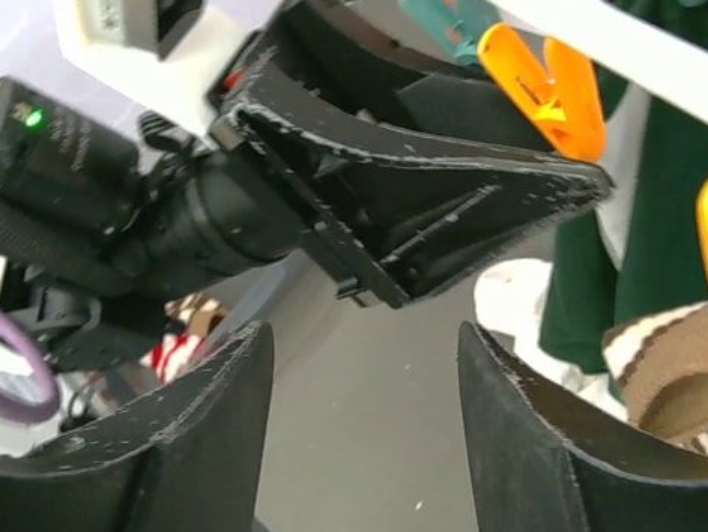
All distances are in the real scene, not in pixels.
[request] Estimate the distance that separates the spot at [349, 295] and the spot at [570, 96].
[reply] approx. 10.5cm
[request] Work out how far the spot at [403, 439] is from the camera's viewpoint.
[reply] approx. 62.0cm
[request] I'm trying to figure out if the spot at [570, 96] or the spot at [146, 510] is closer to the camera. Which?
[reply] the spot at [146, 510]
